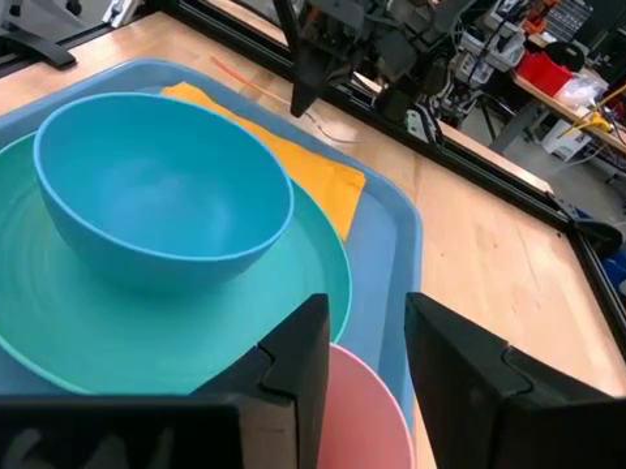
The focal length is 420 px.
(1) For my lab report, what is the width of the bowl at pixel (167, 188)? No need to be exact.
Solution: About 0.14 m
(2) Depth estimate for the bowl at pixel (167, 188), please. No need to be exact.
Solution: About 0.31 m
